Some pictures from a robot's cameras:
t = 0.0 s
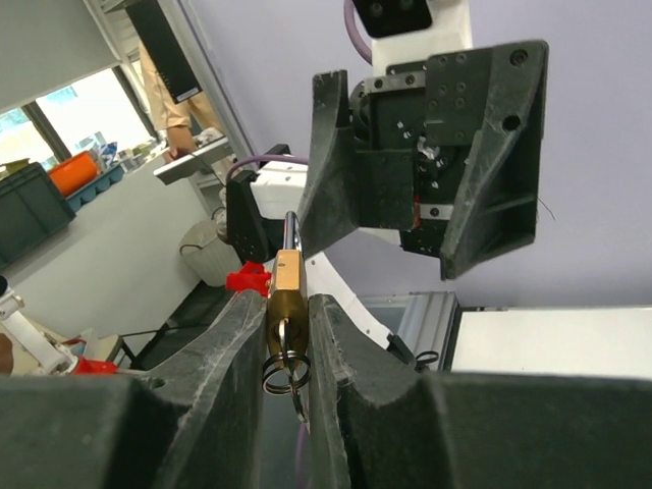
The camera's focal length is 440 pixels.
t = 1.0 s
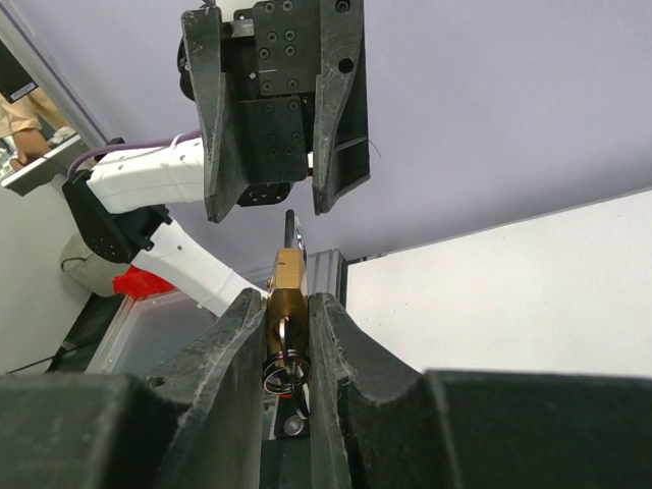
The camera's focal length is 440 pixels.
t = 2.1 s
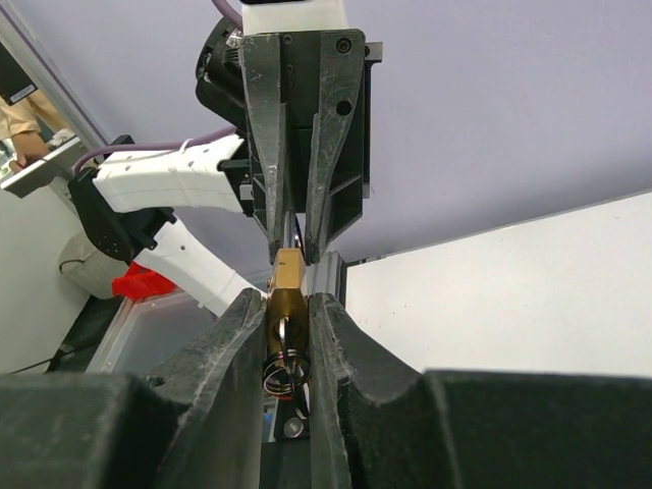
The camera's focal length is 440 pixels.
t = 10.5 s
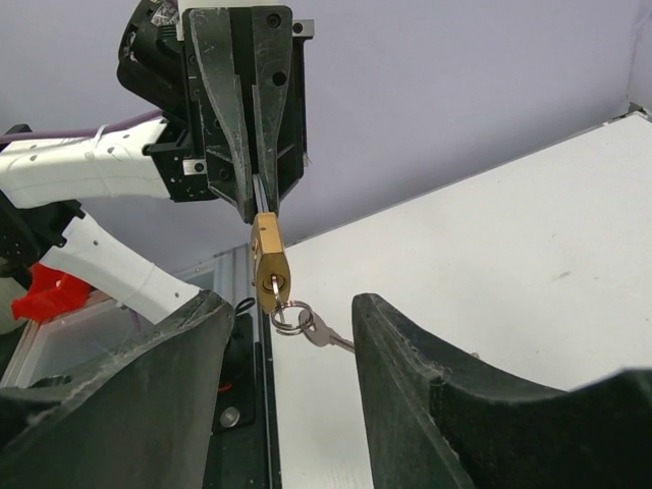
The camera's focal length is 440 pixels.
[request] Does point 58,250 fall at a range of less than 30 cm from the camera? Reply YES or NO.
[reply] NO
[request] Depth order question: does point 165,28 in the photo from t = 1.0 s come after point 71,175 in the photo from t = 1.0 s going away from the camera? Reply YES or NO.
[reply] YES
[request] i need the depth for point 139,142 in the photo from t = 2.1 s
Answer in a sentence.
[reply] Point 139,142 in the photo from t = 2.1 s sits 75.1 cm from the camera.
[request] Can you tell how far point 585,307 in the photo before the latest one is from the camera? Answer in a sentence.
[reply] From where the picture was taken, point 585,307 in the photo before the latest one is about 61.1 cm away.
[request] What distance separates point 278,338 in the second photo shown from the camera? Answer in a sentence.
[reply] Point 278,338 in the second photo shown has a depth from the camera of 12.5 cm.
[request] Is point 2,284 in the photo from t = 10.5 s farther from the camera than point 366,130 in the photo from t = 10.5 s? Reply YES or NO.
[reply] YES
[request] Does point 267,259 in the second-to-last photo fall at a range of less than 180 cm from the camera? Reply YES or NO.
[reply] YES
